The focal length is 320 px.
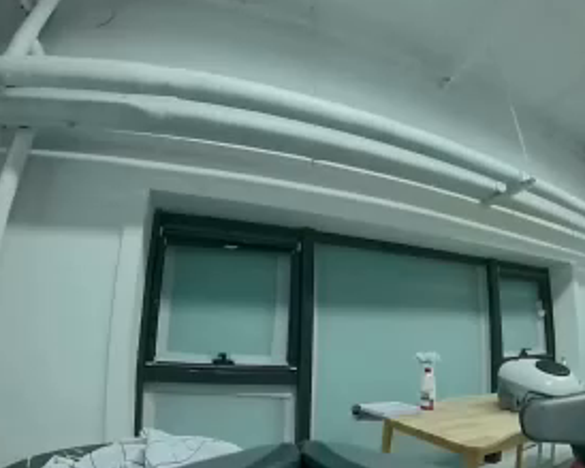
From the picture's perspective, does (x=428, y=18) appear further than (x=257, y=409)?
Yes

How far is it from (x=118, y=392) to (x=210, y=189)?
41.03 inches

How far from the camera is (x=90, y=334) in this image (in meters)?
1.220

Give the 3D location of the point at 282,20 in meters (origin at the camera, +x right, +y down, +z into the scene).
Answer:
(-0.064, -1.439, 2.001)

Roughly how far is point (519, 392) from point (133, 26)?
280.8cm

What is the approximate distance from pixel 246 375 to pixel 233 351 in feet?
0.509

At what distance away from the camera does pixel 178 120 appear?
4.304 ft

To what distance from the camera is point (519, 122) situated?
264.8cm

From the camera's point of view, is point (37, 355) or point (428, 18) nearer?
point (37, 355)

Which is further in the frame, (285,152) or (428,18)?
(428,18)

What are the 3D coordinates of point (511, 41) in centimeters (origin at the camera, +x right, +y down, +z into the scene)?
(162.4, -149.5, 201.5)

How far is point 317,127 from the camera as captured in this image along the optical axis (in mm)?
1489

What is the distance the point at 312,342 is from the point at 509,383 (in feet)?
3.462

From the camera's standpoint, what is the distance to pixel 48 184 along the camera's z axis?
1361mm

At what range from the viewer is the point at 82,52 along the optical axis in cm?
150.8

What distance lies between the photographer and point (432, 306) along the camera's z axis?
2.172 meters

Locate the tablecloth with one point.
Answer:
(127, 466)

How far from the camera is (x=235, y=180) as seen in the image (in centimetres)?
165.6
